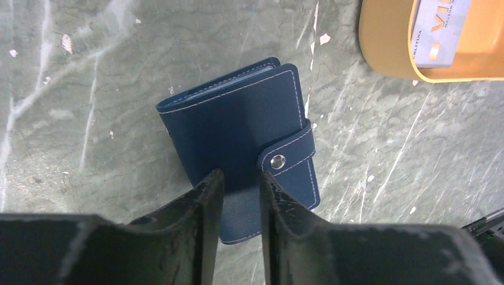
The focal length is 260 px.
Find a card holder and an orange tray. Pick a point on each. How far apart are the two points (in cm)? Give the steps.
Card holder: at (238, 126), depth ≈ 14.1 cm
Orange tray: at (386, 15), depth ≈ 14.9 cm
Difference in the image plane ≈ 10.8 cm
Depth difference = 14.9 - 14.1 = 0.8 cm
Distance = √(difference in the image plane² + depth difference²) = √(10.8² + 0.8²) = 10.8 cm
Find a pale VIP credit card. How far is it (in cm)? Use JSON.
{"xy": [441, 14], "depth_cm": 17.3}
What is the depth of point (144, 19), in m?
0.123
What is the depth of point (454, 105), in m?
0.267
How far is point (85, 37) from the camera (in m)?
0.115
